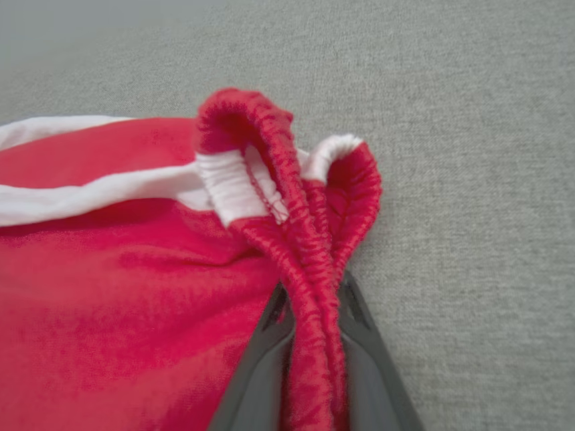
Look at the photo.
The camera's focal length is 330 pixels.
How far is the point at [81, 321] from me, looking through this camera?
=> 107 millimetres
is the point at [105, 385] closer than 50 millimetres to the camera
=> No
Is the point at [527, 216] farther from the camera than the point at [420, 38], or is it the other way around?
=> The point at [420, 38]
